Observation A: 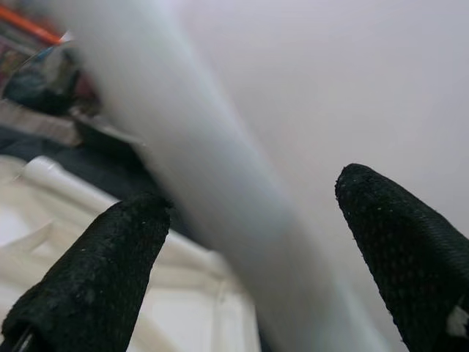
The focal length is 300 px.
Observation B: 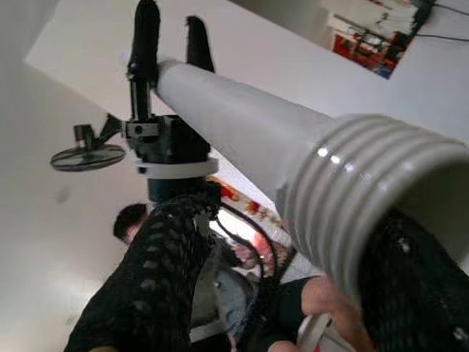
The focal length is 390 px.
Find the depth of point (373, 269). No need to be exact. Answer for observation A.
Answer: 8 cm or so.
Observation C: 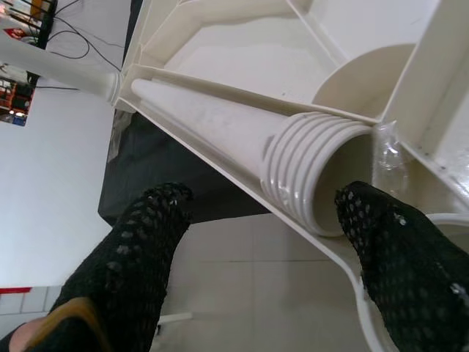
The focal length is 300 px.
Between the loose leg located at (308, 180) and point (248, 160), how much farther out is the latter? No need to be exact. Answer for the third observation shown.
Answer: 4 cm farther.
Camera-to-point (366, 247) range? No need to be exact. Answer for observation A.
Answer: The camera is 8 cm from point (366, 247).
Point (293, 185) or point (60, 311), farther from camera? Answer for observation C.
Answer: Point (293, 185) is the more distant one.
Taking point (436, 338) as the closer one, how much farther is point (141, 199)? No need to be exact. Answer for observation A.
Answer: 3 cm.
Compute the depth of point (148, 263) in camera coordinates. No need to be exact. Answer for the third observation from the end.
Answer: Approximately 8 cm.
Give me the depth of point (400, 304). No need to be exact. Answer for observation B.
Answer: It's 7 cm away.
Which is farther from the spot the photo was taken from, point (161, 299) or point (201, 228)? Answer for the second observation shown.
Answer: I'd go with point (201, 228).
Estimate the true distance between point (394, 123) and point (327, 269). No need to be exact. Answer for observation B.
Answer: Somewhere around 3 cm.
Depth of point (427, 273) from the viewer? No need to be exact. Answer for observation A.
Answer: Maybe 6 cm.
